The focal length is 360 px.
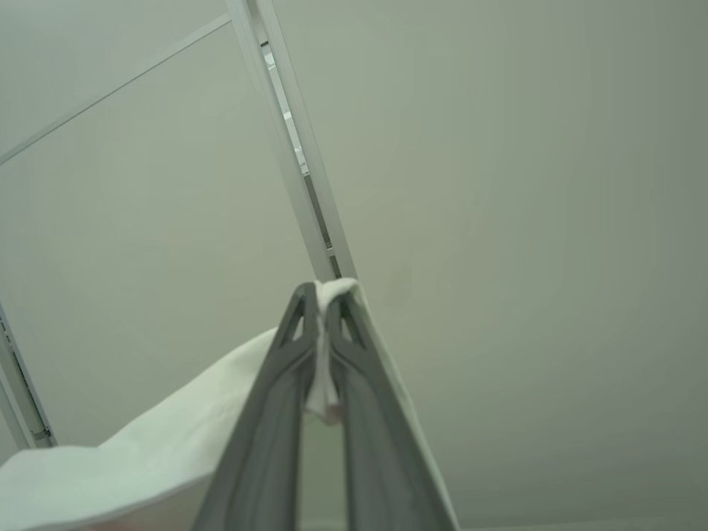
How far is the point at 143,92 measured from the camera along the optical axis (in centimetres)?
75.9

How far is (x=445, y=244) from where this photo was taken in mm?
695

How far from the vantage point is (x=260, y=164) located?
0.733 meters

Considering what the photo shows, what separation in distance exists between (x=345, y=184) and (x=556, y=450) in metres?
0.625

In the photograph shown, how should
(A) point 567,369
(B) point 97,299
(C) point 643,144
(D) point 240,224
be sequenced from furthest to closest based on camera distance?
(B) point 97,299 > (D) point 240,224 > (A) point 567,369 > (C) point 643,144

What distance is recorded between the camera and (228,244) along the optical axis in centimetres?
77.5

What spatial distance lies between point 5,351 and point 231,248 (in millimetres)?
820

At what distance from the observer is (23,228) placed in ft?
2.869

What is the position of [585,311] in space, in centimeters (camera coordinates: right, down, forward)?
(38.8, 7.8, 66.3)

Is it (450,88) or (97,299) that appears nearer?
(450,88)

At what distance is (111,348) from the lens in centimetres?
88.5

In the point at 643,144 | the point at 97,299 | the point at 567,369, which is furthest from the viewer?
the point at 97,299

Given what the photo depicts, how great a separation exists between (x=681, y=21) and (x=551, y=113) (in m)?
0.215

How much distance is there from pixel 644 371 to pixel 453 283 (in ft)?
1.099

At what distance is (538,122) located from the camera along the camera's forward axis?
2.086ft

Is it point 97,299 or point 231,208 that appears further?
point 97,299

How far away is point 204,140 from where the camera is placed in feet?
2.449

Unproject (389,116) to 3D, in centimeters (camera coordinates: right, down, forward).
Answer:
(6.3, -27.5, 68.0)

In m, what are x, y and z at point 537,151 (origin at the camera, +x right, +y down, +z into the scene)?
(0.302, -0.190, 0.643)

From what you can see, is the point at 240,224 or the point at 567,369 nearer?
the point at 567,369

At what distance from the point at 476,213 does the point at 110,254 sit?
2.730 feet

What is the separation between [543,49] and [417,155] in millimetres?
251

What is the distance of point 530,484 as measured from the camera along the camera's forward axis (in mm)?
723
